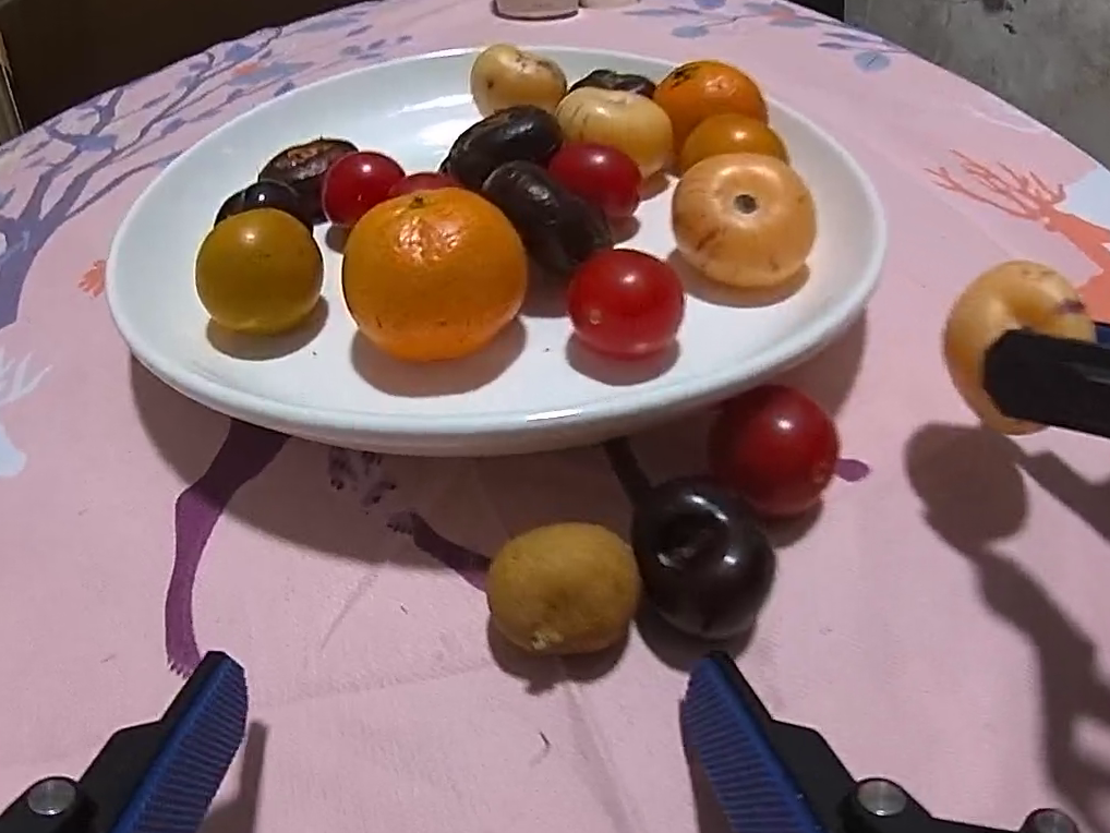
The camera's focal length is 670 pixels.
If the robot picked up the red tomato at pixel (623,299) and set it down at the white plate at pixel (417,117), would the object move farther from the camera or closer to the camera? farther
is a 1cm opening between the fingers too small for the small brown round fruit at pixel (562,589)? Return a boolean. true
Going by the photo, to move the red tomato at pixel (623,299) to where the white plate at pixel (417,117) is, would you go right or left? left
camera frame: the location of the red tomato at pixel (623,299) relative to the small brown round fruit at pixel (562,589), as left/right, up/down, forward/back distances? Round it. right by 2cm, up by 6cm, forward by 3cm
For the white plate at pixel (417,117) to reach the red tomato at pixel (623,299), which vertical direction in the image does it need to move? down
